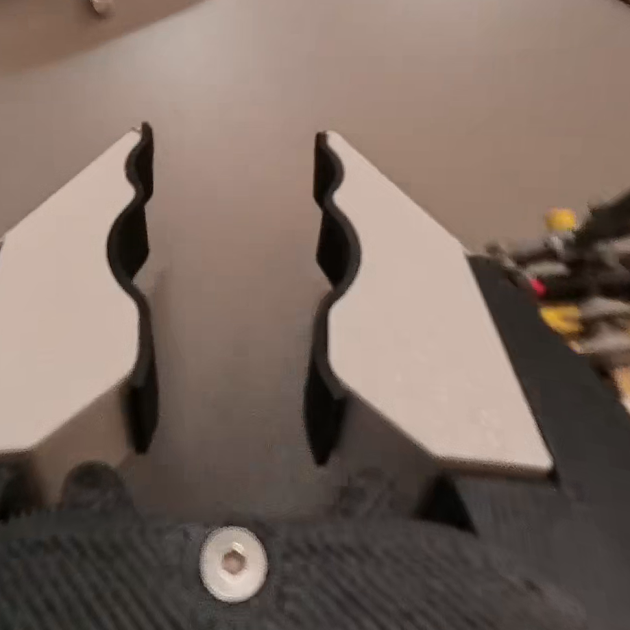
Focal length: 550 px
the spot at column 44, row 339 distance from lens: 74 millimetres
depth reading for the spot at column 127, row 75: 179 millimetres
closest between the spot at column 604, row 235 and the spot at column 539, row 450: the spot at column 539, row 450
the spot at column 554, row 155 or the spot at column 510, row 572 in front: the spot at column 510, row 572
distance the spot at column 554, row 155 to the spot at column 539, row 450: 158 millimetres
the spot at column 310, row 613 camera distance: 55 millimetres
